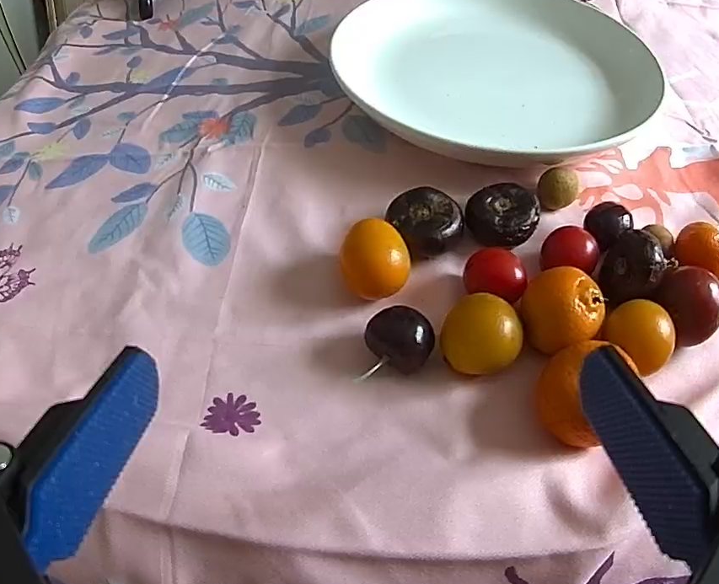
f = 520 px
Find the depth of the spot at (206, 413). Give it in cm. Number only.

22.9

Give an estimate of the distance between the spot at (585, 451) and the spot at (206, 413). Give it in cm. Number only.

16.6

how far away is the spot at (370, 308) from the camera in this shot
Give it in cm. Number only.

26.0

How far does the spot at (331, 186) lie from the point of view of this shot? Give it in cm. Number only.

31.2

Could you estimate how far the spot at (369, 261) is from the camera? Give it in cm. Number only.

24.3

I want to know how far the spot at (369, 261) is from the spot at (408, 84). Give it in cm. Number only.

18.4

